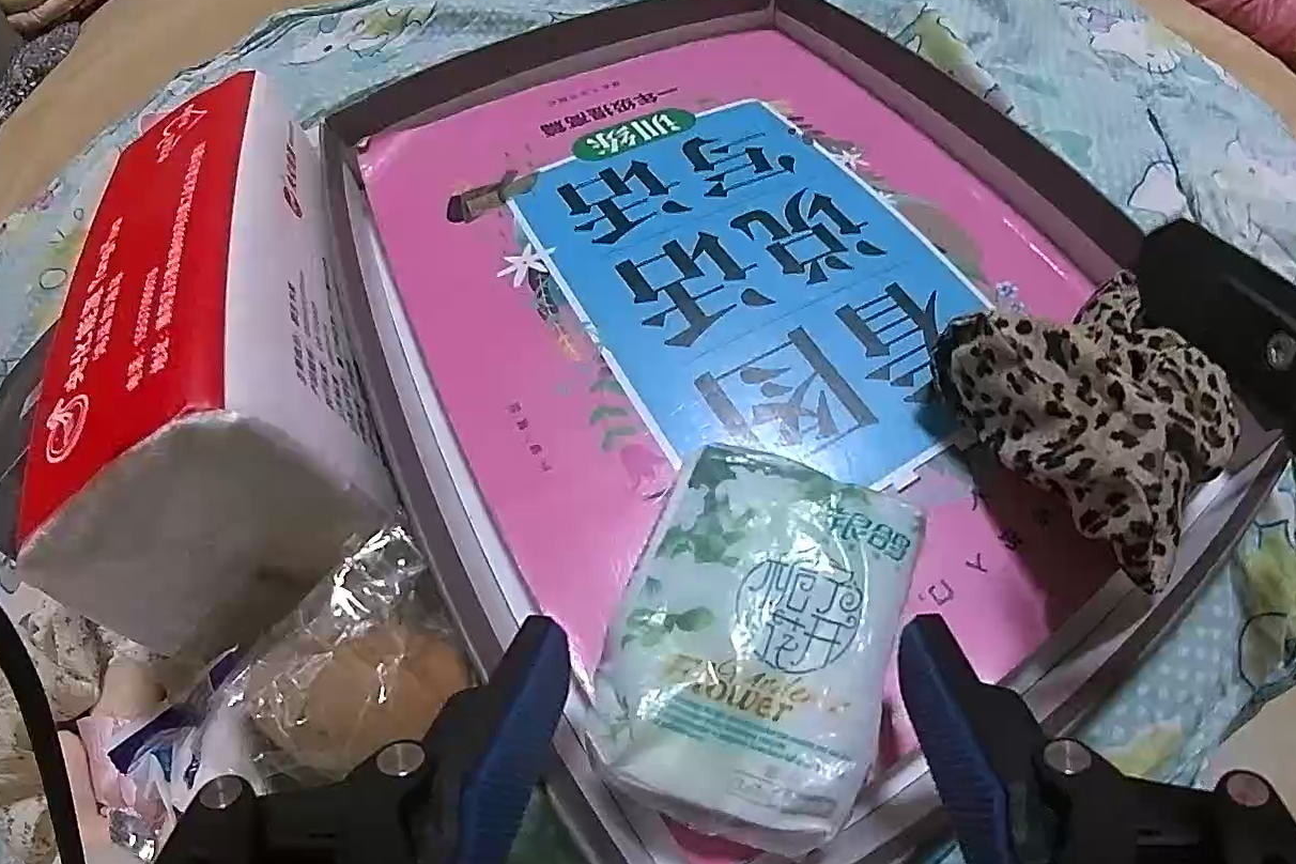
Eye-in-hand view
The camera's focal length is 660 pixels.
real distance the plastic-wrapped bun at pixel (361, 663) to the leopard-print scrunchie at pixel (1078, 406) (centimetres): 17.0
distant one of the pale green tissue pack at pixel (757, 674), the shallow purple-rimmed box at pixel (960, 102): shallow purple-rimmed box
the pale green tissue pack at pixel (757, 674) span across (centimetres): 5.4
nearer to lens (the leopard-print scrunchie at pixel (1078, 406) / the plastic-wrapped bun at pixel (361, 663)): plastic-wrapped bun
